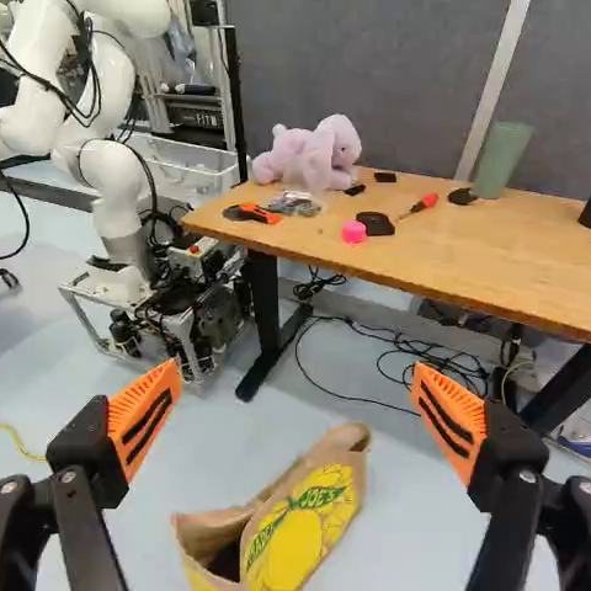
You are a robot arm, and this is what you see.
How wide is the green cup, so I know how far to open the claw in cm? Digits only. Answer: 9
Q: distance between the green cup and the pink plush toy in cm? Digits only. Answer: 47
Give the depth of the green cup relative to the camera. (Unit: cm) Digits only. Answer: 72
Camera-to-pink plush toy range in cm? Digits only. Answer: 74
